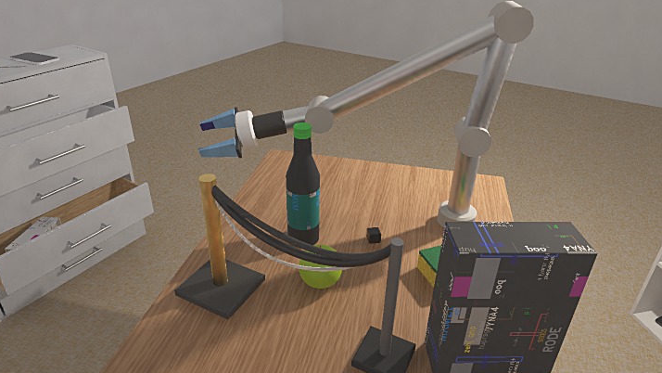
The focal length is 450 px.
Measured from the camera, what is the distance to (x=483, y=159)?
2.487 m

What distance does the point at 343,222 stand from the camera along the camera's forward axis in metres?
0.908

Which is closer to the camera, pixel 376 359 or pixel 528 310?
pixel 528 310

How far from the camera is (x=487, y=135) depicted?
780mm

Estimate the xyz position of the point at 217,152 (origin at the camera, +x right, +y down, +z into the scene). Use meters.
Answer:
(-0.212, -0.063, 0.833)

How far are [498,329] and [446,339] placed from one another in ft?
0.210

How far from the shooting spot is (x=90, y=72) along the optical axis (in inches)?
56.06

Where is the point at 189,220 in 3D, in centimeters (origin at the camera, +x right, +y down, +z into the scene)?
(-61.0, 14.6, 193.3)

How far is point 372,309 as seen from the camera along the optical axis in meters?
0.711

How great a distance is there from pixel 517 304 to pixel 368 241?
1.134ft

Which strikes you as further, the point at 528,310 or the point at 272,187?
the point at 272,187

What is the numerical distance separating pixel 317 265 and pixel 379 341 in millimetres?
147

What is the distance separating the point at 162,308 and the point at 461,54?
62.5cm

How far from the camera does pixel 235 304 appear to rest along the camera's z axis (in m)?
0.693

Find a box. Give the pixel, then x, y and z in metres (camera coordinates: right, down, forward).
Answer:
[504,298], at (0.203, 0.131, 0.537)

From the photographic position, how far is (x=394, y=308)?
57.7 cm

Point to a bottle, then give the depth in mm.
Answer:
(302, 188), 770 mm

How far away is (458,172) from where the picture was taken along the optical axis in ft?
2.754

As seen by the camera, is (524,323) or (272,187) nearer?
(524,323)
